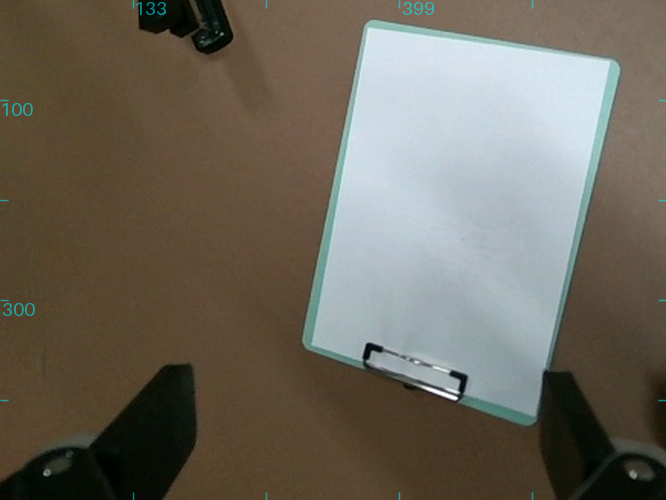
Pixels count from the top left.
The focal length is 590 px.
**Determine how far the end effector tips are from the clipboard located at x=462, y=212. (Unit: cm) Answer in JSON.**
{"result_cm": 34}

